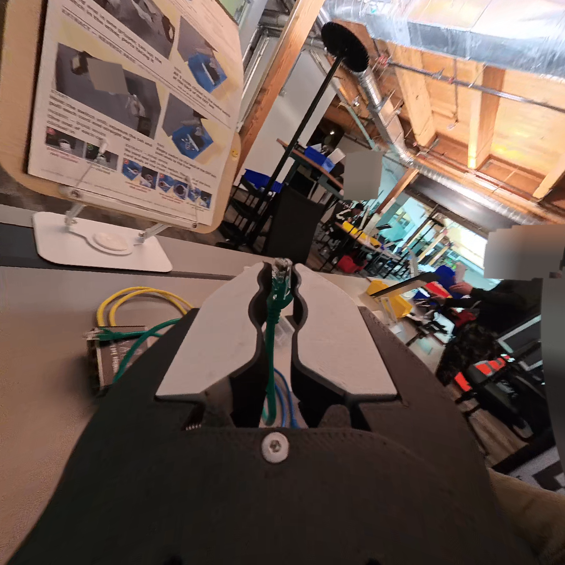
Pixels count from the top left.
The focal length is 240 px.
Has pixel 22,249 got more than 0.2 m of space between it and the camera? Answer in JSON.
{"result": true}

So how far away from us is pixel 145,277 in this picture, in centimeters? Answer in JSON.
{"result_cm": 49.4}

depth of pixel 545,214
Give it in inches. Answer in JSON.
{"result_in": 173.4}

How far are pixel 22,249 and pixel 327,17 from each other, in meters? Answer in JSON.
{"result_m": 4.019}

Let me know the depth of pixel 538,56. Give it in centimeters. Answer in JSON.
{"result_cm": 169.6}

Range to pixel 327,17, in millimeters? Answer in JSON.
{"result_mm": 2797}

